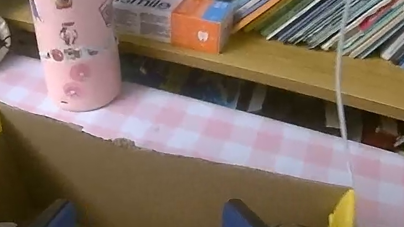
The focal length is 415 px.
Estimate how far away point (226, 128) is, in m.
0.421
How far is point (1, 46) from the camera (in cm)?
53.0
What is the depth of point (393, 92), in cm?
39.0
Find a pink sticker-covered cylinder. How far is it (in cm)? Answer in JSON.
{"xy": [77, 30], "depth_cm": 39.2}
